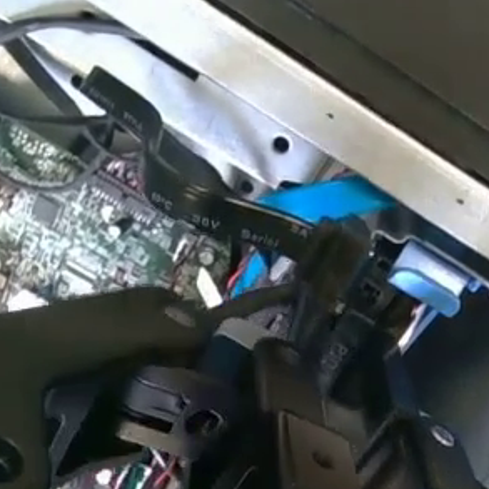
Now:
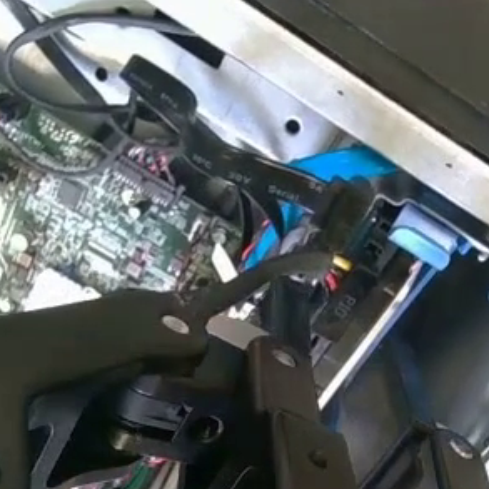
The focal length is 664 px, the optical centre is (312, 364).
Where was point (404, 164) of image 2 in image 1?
[406, 199]
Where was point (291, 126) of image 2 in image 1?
[279, 143]
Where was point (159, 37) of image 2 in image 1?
[129, 44]
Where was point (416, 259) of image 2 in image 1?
[419, 303]
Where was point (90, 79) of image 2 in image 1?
[66, 87]
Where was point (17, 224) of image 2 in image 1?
out of view
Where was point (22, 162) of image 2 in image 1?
out of view
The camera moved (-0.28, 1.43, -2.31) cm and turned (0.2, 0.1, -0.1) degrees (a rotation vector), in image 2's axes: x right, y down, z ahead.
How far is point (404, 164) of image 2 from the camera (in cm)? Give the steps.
In image 1: (406, 199)
Lens distortion: small
With the camera's turn undone = (406, 199) rotated by (-0.2, -0.1, 0.1) degrees = (405, 202)
Disparity in y = 202 − 164 = 38 px
Pixels from centre = 202 − 364 = -162 px
Depth = (focal length × move down − pixels from centre × move ahead) / disparity = (664 × 1.43 − (-162) × (-2.31)) / 38 = (949.52 − 374.22) / 38 = 575.3 / 38 = 15.1 cm
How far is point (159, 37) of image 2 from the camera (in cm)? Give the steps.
In image 1: (129, 44)
Lens distortion: small
With the camera's turn undone = (129, 44) rotated by (-0.2, -0.1, 0.1) degrees = (129, 46)
Disparity in x = 129 − 159 = -30 px
Pixels from centre = 129 − 312 = -183 px
Depth = (focal length × move right − pixels from centre × move ahead) / disparity = (664 × (-0.28) − (-183) × (-2.31)) / (-30) = (-185.92 − 422.73) / (-30) = -608.65 / (-30) = 20.3 cm
